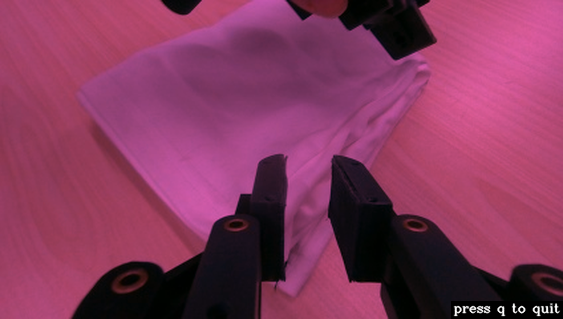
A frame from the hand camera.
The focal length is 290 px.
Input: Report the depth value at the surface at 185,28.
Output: 0.250 meters
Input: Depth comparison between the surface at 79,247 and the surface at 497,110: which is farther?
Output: The surface at 497,110
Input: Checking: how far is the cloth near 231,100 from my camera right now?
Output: 0.191 meters
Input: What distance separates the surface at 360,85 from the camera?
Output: 0.191 meters
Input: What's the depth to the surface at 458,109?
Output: 0.196 meters
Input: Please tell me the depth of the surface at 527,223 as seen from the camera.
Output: 0.154 meters
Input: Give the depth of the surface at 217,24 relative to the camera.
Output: 0.220 meters
